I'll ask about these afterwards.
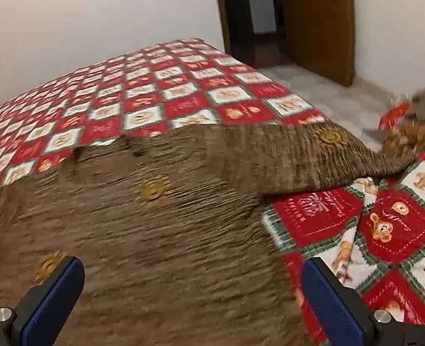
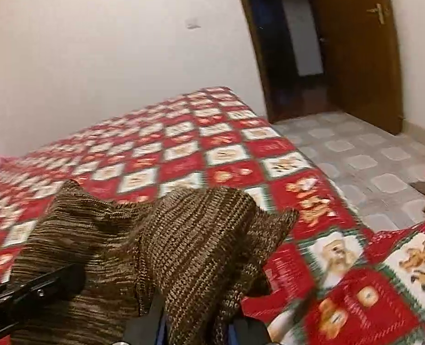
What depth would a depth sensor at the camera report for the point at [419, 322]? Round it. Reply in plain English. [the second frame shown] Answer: As far as I can tell, the point at [419, 322] is 0.16 meters from the camera.
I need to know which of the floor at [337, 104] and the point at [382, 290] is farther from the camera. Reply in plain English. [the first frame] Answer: From the camera's viewpoint, the farther of the floor at [337, 104] and the point at [382, 290] is the floor at [337, 104].
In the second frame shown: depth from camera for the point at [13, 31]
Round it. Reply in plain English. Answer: The point at [13, 31] appears at a camera distance of 1.71 meters.
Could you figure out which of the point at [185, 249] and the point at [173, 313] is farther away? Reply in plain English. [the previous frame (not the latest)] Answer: Between the point at [185, 249] and the point at [173, 313], the object deeper in the scene is the point at [185, 249].
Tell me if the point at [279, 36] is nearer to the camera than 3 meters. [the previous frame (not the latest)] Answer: nope
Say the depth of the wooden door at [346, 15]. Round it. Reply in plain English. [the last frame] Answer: Measured from the camera, the wooden door at [346, 15] is 1.93 meters away.
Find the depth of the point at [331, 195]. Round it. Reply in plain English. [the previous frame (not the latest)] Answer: Measured from the camera, the point at [331, 195] is 0.29 meters away.
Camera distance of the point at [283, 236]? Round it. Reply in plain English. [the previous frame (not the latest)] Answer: From where the picture was taken, the point at [283, 236] is about 0.25 meters away.
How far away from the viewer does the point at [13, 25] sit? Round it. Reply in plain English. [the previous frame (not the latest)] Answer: From the lens, the point at [13, 25] is about 1.42 meters away.
